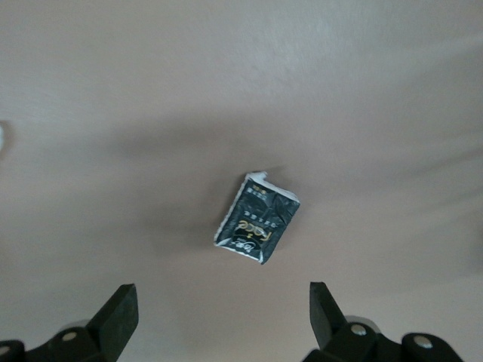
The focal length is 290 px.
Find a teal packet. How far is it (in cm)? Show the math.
Location: (264, 207)
Edge pixels: (240, 253), (275, 186)
Apparent size = √((275 − 240)² + (253 − 186)²) = 76 px
Actual size ≈ 7.1 cm
Distance = focal length × actual size ÷ apparent size = 290 × 7.1 ÷ 76 = 27.1 cm
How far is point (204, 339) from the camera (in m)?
0.346
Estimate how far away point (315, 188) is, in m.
0.286
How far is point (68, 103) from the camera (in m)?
0.261
